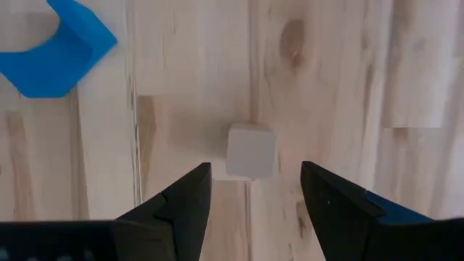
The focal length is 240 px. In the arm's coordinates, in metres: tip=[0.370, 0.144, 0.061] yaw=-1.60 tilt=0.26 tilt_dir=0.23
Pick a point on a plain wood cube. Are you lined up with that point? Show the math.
Plain wood cube: at (250, 151)
Going straight down, the gripper lands at: (257, 154)
Error right in the picture ≈ -0.004 m
Error up in the picture ≈ 0.002 m
Picture right, in the arm's axes = (cos(yaw), sin(yaw)) = (cos(-1.60), sin(-1.60)) = (-0.029, -1.000)
Picture up, in the arm's axes = (-sin(yaw), cos(yaw)) = (1.000, -0.029)
Move = error right × picture right + error up × picture up = -0.004 × (-0.029, -1.000) + 0.002 × (1.000, -0.029) = (0.002, 0.004) m
Goal = tip + move = (0.370, 0.144) + (0.002, 0.004) = (0.372, 0.148) m
Distance to move = √(0.002² + 0.004²) = 0.004 m
Lined up (within 0.02 m)? 0.004 < 0.02, so yes
